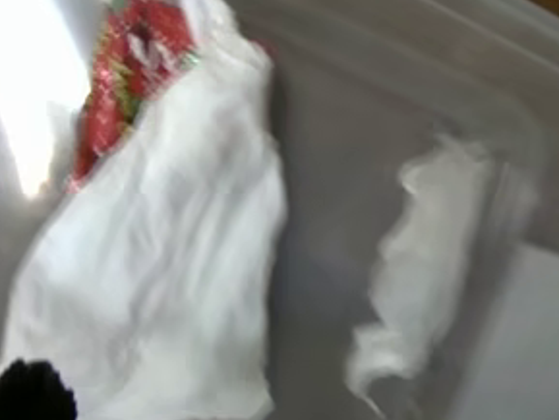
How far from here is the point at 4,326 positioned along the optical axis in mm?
237

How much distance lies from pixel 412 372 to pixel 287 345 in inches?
2.01

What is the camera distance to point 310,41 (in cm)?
24.1

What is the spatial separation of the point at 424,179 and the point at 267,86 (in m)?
0.07

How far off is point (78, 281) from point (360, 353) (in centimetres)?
10.3

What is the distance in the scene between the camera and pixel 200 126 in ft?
0.69

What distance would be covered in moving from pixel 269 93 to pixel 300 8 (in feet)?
0.12

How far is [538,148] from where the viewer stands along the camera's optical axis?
248 mm

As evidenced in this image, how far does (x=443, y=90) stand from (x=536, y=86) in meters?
0.04

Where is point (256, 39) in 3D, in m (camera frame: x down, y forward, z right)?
(-0.064, 0.237, -0.008)

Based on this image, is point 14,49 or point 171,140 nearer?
point 171,140

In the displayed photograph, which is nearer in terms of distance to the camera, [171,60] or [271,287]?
[171,60]

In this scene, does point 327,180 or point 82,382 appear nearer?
point 82,382

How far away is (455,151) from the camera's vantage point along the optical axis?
0.25m

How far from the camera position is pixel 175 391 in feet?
0.74

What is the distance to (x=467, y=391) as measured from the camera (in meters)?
0.22

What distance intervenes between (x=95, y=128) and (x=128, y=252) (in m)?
0.04

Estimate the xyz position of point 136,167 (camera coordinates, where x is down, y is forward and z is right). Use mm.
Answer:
(-14, 208, -45)

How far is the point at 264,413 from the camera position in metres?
0.24

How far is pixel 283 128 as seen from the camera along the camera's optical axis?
24.2cm

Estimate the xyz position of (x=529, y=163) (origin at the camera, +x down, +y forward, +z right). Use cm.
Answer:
(-1.9, 24.8, 10.3)
